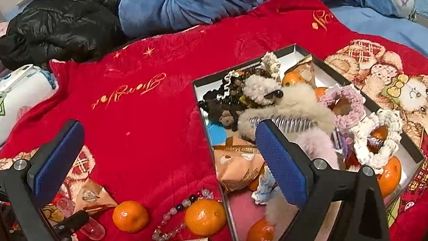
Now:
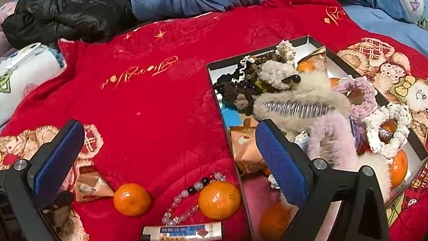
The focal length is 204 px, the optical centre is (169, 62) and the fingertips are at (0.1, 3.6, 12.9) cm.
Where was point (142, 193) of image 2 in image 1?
[139, 208]
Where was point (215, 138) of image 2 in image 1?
[202, 155]
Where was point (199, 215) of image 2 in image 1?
[187, 231]
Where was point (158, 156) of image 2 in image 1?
[148, 174]
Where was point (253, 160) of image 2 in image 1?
[235, 179]
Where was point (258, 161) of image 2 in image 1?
[240, 179]
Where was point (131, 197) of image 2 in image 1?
[129, 212]
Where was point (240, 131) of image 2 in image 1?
[223, 149]
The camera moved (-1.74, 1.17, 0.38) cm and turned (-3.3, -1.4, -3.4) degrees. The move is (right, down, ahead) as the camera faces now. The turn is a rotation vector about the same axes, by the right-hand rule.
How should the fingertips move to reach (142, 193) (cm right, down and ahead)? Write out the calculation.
In image 1: (139, 208)
Lens distortion: too large to triangulate
Depth: about 18.1 cm
Right of the camera: about -2.9 cm
Down from the camera: about 13.8 cm
From the fingertips = (right, down, depth) - fingertips = (-2.9, 13.8, 18.1) - (0.1, 3.6, 12.9) = (-3.0, 10.2, 5.2) cm
Would closing now pinch that exact spot? no
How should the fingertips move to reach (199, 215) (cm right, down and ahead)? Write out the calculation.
In image 1: (187, 231)
Lens distortion: too large to triangulate
Depth: about 15.8 cm
Right of the camera: about 3.0 cm
Down from the camera: about 15.1 cm
From the fingertips = (right, down, depth) - fingertips = (3.0, 15.1, 15.8) - (0.1, 3.6, 12.9) = (2.9, 11.5, 2.9) cm
Would closing now pinch that exact spot? no
